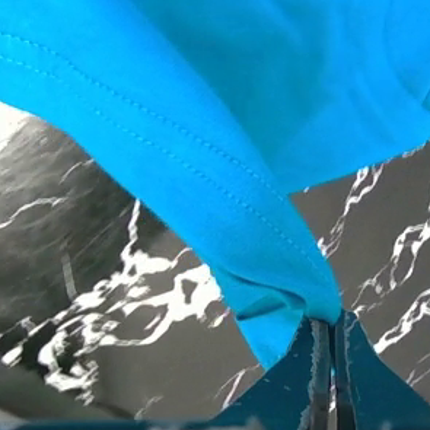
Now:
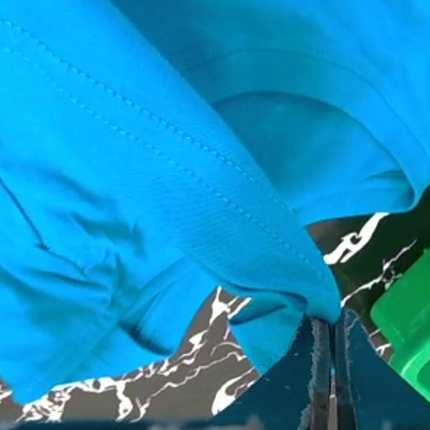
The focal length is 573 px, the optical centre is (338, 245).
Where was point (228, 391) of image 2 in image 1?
out of view
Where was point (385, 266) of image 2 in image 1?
out of view
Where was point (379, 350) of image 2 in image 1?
out of view
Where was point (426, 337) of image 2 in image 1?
out of view
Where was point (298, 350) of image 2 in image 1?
on the gripper
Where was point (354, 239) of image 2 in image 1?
out of view
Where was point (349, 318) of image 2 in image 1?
on the gripper
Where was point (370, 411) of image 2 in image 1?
on the gripper
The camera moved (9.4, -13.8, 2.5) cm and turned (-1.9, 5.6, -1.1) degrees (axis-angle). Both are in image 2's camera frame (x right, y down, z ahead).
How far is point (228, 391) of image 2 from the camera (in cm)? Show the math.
Same point in image 1: out of view, so can't triangulate
Depth ≈ 32.2 cm
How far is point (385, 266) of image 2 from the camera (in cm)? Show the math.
Same point in image 1: out of view, so can't triangulate
Depth ≈ 32.9 cm
